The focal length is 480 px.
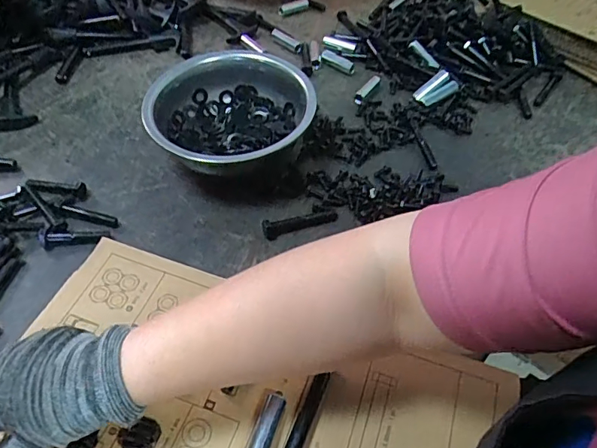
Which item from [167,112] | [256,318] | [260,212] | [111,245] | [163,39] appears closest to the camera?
[256,318]

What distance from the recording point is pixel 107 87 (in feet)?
2.043

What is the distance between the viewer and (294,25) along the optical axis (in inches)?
28.99

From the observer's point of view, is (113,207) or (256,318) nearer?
(256,318)

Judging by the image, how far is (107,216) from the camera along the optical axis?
0.472m

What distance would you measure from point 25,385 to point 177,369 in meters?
0.089

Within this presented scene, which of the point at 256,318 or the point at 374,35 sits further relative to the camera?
the point at 374,35

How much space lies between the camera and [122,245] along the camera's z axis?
44.0 centimetres

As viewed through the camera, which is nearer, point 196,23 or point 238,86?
point 238,86

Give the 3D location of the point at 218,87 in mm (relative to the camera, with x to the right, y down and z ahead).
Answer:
(-96, -163, 572)

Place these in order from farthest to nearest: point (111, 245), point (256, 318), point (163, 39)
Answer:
point (163, 39), point (111, 245), point (256, 318)

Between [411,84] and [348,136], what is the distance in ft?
0.521

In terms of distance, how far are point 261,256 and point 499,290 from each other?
0.829 feet

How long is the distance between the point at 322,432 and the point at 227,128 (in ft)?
1.145

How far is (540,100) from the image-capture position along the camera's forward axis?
652mm

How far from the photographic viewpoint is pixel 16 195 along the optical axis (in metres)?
0.471

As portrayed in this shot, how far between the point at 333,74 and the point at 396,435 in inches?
19.02

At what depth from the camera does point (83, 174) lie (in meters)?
0.512

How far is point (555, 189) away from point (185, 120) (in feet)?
1.387

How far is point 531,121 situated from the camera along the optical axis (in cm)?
62.3

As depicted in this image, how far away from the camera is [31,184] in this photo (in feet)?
1.602

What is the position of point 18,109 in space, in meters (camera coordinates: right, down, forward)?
(-0.343, -0.140, 0.587)

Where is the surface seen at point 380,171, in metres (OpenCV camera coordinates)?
(0.090, -0.058, 0.529)
